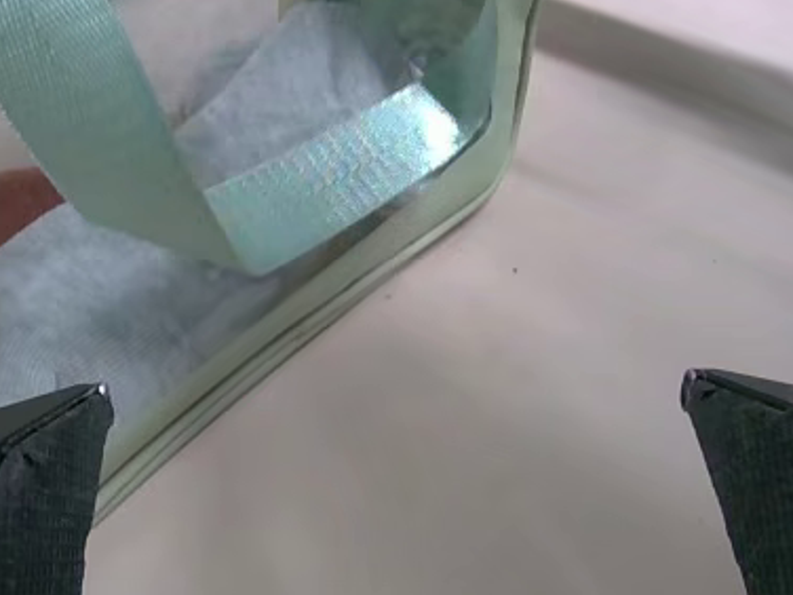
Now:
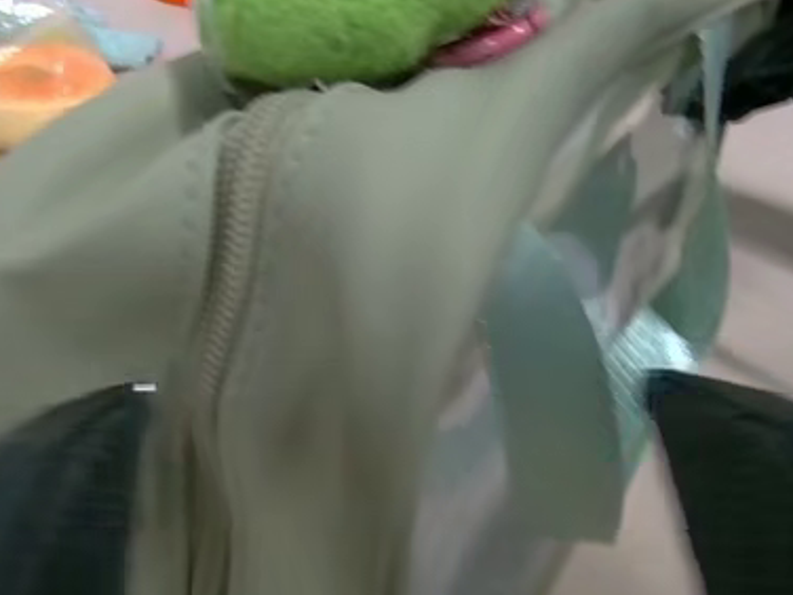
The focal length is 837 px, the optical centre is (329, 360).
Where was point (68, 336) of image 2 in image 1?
out of view
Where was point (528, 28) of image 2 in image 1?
out of view
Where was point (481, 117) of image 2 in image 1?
out of view
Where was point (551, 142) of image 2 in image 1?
out of view
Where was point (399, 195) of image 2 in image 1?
out of view
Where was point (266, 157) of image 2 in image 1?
out of view
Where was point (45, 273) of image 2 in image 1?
out of view
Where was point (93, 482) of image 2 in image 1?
on the gripper
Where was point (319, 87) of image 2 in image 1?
out of view
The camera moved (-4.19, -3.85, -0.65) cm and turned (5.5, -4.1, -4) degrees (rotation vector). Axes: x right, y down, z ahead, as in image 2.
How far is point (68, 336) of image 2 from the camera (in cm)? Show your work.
Match in image 1: out of view, so can't triangulate
Depth ≈ 11.6 cm
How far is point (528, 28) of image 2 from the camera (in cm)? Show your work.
Match in image 1: out of view, so can't triangulate
Depth ≈ 14.5 cm
